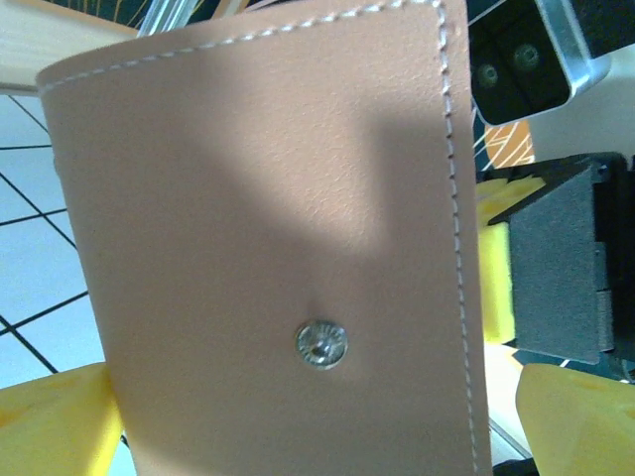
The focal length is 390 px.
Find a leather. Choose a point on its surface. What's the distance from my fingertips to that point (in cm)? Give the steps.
Where the fingertips would meet: at (321, 383), depth ~ 9.4 cm
Leather: at (265, 168), depth ~ 6.5 cm
Forward = object depth - fingertip depth = 6.5 - 9.4 = -2.9 cm
Right of the fingertips ~ -1.0 cm
Down from the fingertips ~ -4.6 cm
Straight-line distance = sqrt(forward**2 + right**2 + down**2) = sqrt((-2.9)**2 + (-1.0)**2 + (-4.6)**2) = 5.5 cm
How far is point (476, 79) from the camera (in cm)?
15.9
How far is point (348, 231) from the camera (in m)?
0.066
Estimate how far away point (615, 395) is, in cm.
7.3
